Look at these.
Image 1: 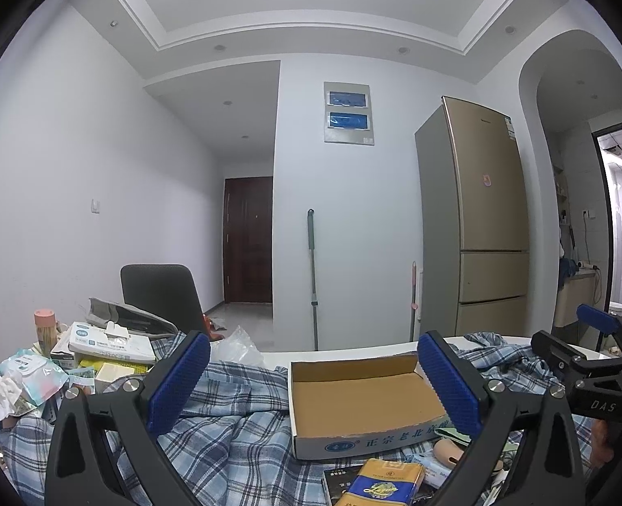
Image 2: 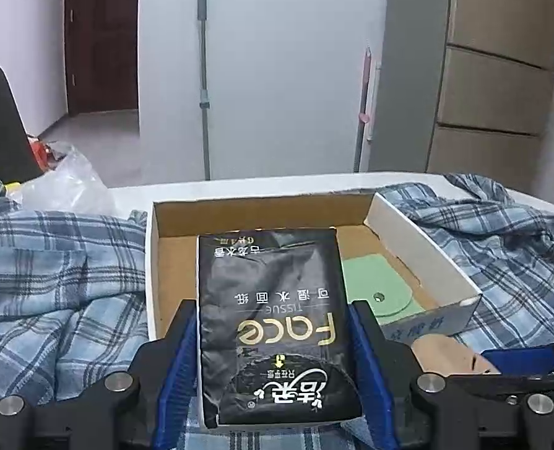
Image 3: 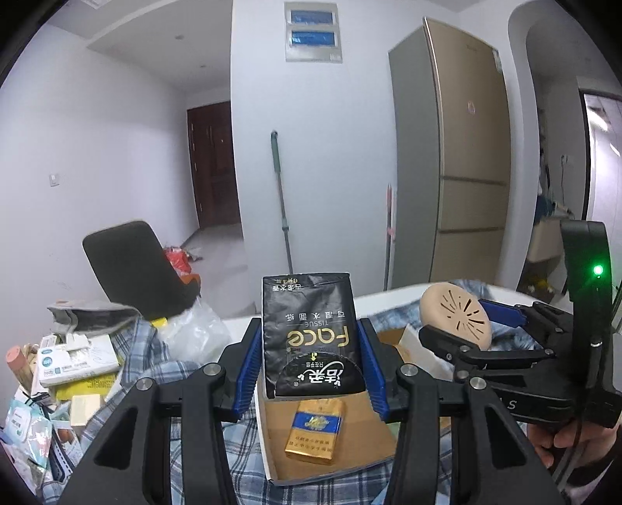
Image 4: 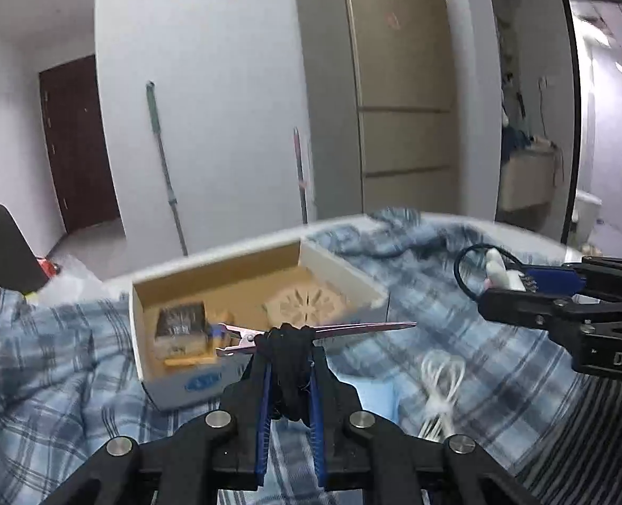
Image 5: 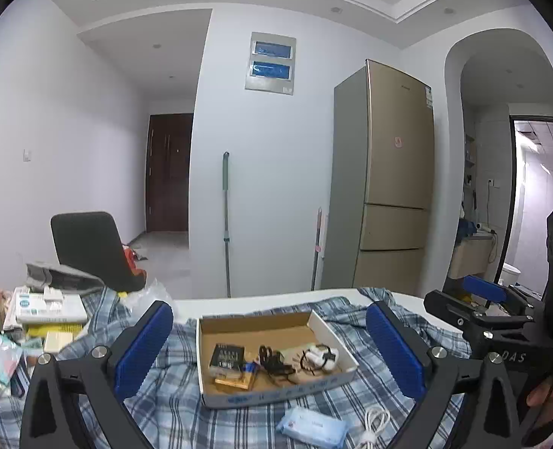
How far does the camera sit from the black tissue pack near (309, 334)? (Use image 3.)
104 mm.
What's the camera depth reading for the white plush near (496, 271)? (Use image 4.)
157 mm.
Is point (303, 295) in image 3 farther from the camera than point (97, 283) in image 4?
No.
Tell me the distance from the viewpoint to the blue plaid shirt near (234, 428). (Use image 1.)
243 mm.
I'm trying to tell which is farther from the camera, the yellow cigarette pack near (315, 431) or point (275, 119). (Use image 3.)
Point (275, 119).
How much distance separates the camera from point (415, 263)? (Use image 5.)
1292 mm.
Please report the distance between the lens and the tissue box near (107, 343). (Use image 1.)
304 mm.
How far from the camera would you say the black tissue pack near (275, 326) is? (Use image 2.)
108 mm.
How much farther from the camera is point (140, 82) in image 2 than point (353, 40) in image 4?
306 mm.
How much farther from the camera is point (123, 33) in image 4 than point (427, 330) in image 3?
845 mm.
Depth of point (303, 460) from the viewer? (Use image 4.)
193 mm.
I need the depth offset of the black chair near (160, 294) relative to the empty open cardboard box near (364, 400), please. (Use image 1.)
523 mm.
